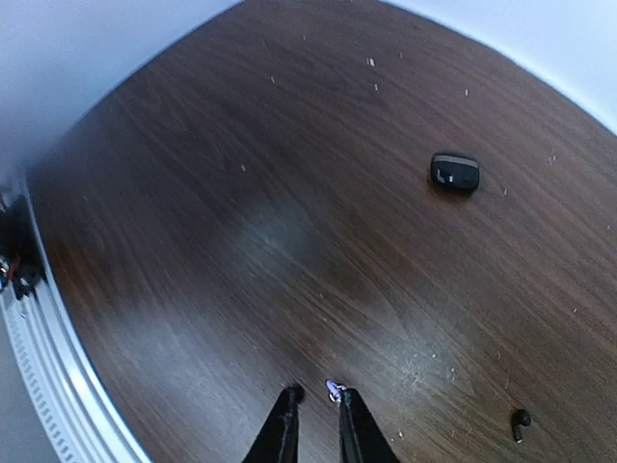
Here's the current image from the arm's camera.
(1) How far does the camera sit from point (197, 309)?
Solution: 0.305 m.
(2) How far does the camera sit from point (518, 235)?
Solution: 0.292 m.
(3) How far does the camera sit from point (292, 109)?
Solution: 0.394 m.
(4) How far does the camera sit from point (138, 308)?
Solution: 0.312 m.
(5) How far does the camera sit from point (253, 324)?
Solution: 0.292 m.
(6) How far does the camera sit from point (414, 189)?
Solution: 0.328 m.
